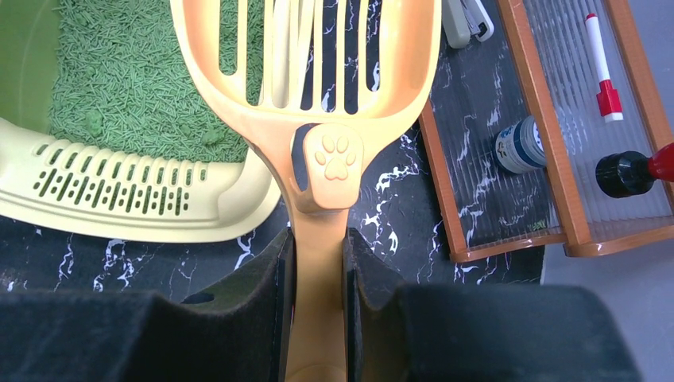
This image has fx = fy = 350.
<question>Robot, how far forward along the approach axis is the litter box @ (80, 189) from your fingertips, in inches?</question>
<answer>Roughly 4.3 in</answer>
<question>Compute the distance along the gripper's forward axis from the finger tips to the marker @ (607, 97). (in inches)</question>
<answer>Roughly 7.6 in</answer>
<question>left/right distance from the fingertips to the orange slotted scoop
(in inches)</question>
<answer>0.4 in right</answer>
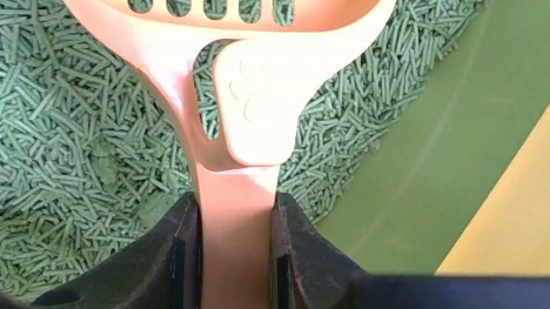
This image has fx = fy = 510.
<question>Robot, how far forward along the approach axis is the orange slotted scoop from your fingertips, in inches?</question>
<answer>Roughly 0.3 in</answer>
<question>left/right distance from the fingertips to the orange slotted scoop
(in inches)</question>
<answer>0.4 in right</answer>
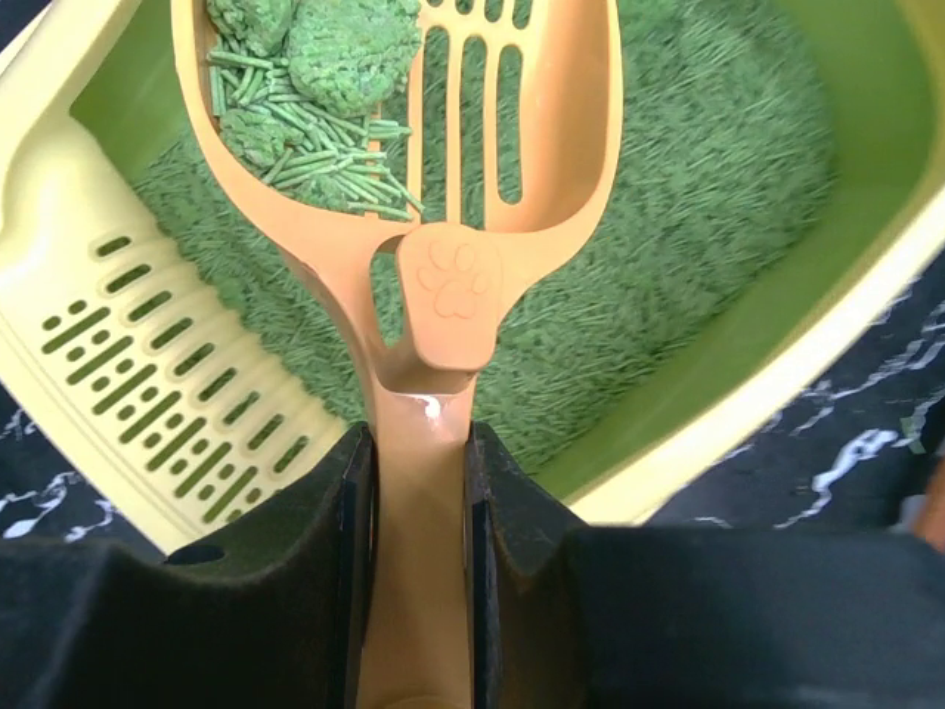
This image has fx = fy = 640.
<question>left/right distance from the fingertips to the scoop
(in inches)</question>
<answer>0.4 in right</answer>
